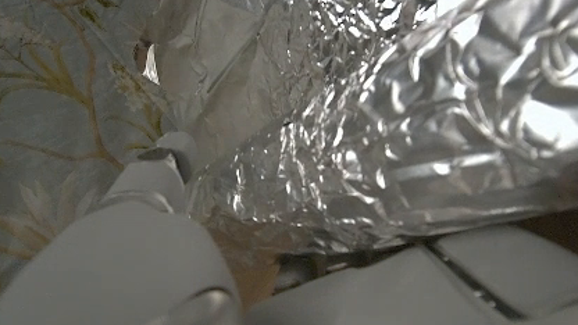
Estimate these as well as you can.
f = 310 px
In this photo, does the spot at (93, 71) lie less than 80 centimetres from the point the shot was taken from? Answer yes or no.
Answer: yes
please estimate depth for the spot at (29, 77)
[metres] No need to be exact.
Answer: Approximately 0.43 metres.
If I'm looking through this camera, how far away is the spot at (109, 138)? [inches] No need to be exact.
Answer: 19 inches or so.
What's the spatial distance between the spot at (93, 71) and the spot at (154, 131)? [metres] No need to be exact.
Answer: Around 0.12 metres.
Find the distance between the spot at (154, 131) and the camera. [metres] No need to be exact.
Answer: Somewhere near 0.53 metres.
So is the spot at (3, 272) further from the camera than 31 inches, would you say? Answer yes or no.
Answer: no
